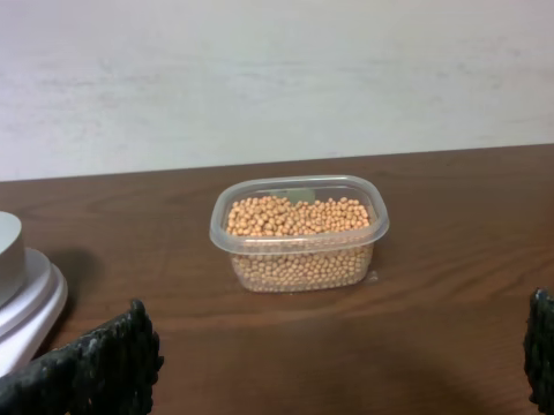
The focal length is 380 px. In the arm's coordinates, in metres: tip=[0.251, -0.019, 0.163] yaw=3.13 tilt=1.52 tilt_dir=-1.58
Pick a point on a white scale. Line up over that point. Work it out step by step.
White scale: pixel (6, 336)
Going straight down, the gripper lands: below the image
Offset right in the image ≈ -0.249 m
Offset up in the image ≈ 0.130 m
Image right, in the arm's axes = (cos(yaw), sin(yaw)) = (cos(3.13), sin(3.13)) = (-1.000, 0.012)
Image up, in the arm's axes = (-sin(yaw), cos(yaw)) = (-0.012, -1.000)
Move = offset right × image right + offset up × image up = -0.249 × (-1.000, 0.012) + 0.130 × (-0.012, -1.000) = (0.247, -0.133) m
New position = tip + move = (0.251, -0.019) + (0.247, -0.133) = (0.498, -0.152) m
Length of the move = √(0.247² + (-0.133)²) = 0.281 m
Already lined up (within 0.02 m)? 0.281 ≥ 0.02, so no
